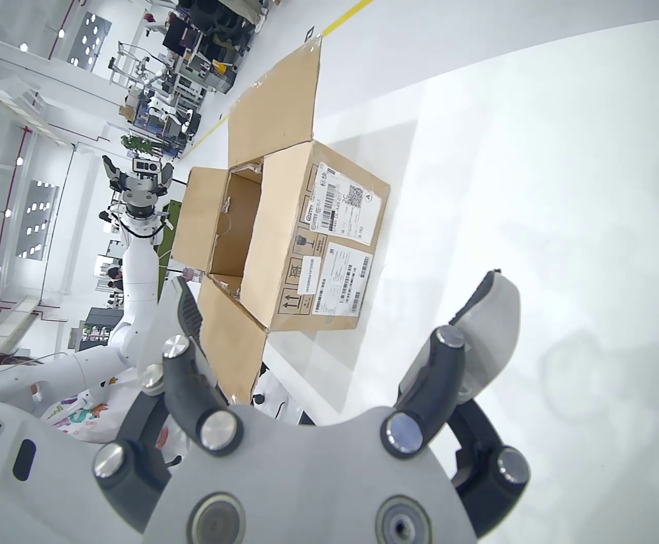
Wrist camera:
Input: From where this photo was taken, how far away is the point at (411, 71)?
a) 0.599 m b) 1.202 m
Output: b
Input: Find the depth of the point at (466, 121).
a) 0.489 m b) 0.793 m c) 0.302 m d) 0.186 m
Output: c
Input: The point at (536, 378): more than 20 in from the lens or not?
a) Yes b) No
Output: b
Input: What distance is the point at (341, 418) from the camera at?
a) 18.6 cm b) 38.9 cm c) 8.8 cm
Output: b
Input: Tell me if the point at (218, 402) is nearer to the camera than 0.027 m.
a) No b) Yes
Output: a
